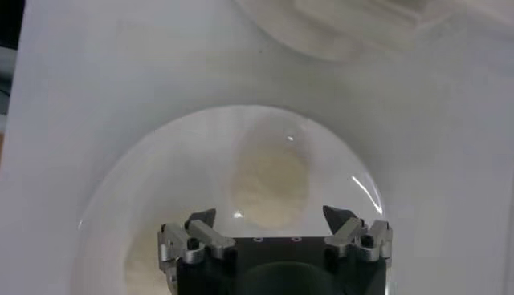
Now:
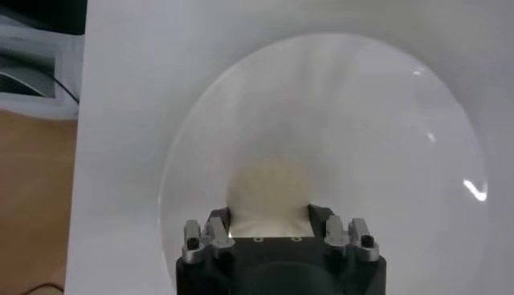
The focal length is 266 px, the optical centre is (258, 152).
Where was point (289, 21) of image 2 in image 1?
[216, 87]
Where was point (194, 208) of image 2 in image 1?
[110, 265]
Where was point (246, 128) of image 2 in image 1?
[166, 188]
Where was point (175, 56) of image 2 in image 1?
[102, 117]
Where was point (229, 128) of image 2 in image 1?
[149, 188]
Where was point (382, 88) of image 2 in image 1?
[299, 153]
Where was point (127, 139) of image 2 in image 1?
[48, 195]
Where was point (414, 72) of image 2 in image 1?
[328, 140]
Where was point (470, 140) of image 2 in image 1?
[379, 203]
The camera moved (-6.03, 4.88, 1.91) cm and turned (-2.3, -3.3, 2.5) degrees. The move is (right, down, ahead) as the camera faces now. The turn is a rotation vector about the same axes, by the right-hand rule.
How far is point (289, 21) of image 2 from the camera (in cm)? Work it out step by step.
Same point in image 1: (216, 87)
Lens distortion: small
Corrected for the turn = (216, 87) rotated by (2.3, 3.3, -2.5) degrees = (228, 78)
Parallax in x = 228 − 289 = -61 px
Pixels from centre = 228 − 258 = -30 px
Depth = (focal length × move right − pixels from centre × move ahead) ÷ parallax = (266 × (-6.03) − (-30) × 1.91) ÷ (-61) = (-1603.98 − (-57.3)) ÷ (-61) = -1546.68 ÷ (-61) = 25.4 cm
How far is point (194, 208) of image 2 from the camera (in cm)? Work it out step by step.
Same point in image 1: (110, 265)
Lens distortion: small
Corrected for the turn = (110, 265) rotated by (2.3, 3.3, -2.5) degrees = (136, 255)
Parallax in x = 136 − 194 = -58 px
Pixels from centre = 136 − 258 = -122 px
Depth = (focal length × move right − pixels from centre × move ahead) ÷ parallax = (266 × (-6.03) − (-122) × 1.91) ÷ (-58) = (-1603.98 − (-233.02)) ÷ (-58) = -1370.96 ÷ (-58) = 23.6 cm
